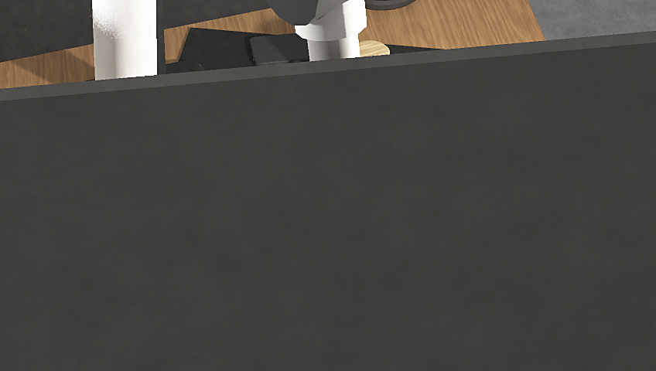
In this image, is pixel [553, 328] over 100 centimetres away from the camera? (Y/N)
Y
distance pixel [375, 42] and pixel [553, 328]
A rough figure will do. Write numbers in words.
Seventy-four centimetres
what depth is pixel [134, 28] at
A rough figure will do. Write numbers in words.
Two hundred twenty-five centimetres
Find the difference in distance from the camera, pixel [370, 8] versus pixel [115, 73]. A rough figure will do. Write numbers in words.
Seventy-five centimetres
Is pixel [555, 198] at a shallower depth than pixel [24, 27]? (Y/N)
Y
Estimate, in the real 3D scene, the distance from pixel [555, 198] to pixel [115, 73]. A rough figure will do. Write numbers in words.
Fifty-seven centimetres
